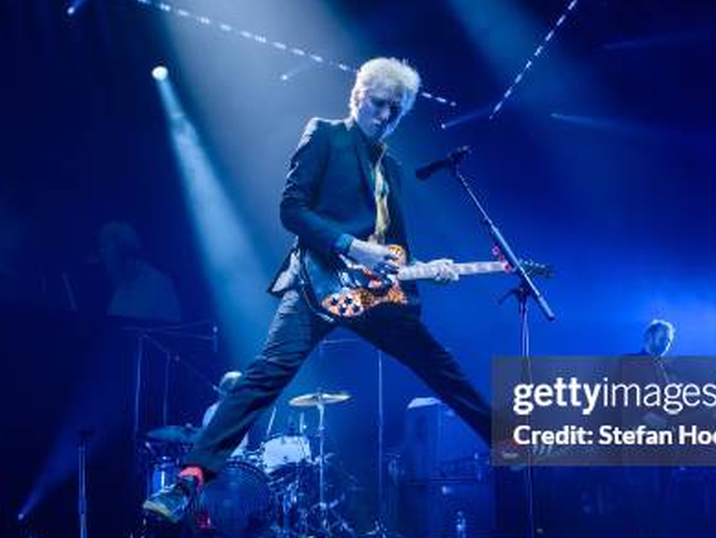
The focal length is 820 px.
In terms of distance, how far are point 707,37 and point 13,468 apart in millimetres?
8552

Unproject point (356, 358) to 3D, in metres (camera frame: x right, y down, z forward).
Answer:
(-0.02, 1.15, 10.57)

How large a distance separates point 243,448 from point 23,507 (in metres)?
2.13

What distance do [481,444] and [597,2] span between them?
4.91 meters

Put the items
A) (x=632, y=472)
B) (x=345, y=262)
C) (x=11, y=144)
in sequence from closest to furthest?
(x=345, y=262) → (x=632, y=472) → (x=11, y=144)

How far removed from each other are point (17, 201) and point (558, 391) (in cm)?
644

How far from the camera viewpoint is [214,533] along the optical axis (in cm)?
707

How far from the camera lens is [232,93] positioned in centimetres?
935

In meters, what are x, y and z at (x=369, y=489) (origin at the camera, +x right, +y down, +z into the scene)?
(0.13, 2.58, 9.62)

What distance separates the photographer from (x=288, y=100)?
968 centimetres

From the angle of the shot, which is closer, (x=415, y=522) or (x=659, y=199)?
(x=415, y=522)

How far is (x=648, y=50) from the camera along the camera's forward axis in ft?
30.6

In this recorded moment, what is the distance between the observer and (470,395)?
3.43 meters

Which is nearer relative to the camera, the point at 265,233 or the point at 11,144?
the point at 11,144

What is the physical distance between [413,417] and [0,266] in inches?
181

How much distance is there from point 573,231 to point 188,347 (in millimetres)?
5427

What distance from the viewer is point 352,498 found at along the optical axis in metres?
9.41

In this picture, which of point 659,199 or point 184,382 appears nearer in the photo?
point 184,382

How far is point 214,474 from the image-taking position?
3.11 metres

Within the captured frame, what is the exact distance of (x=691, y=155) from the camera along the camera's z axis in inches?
427

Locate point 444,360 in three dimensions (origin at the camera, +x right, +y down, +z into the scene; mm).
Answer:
(366, 385, 3460)

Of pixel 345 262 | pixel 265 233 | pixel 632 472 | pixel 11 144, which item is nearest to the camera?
pixel 345 262

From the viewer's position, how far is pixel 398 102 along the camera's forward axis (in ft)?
12.3
